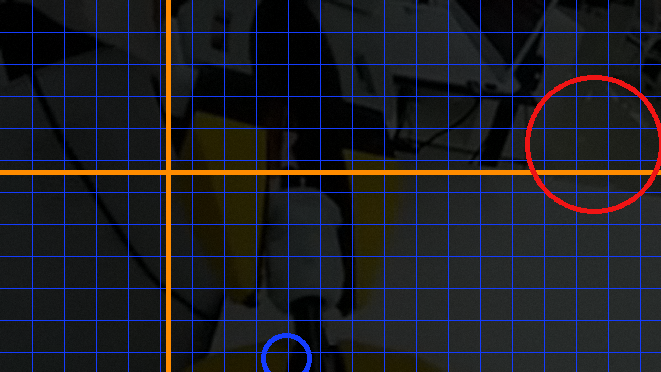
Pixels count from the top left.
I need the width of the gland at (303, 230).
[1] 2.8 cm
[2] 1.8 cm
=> 2
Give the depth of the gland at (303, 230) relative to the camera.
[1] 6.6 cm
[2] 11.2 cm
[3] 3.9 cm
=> 2
